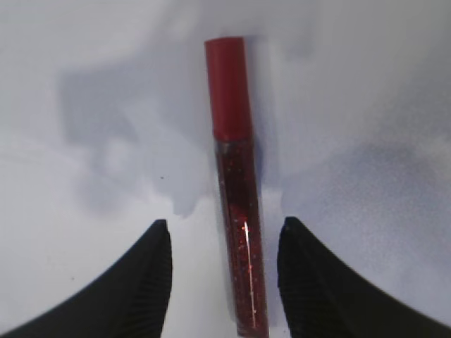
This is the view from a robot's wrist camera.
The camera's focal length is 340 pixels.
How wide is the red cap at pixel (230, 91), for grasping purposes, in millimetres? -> About 12 millimetres, judging by the image.
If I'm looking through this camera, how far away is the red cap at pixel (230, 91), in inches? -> The depth is 4.3 inches.
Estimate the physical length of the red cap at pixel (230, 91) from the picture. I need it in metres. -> It comes to about 0.032 metres.
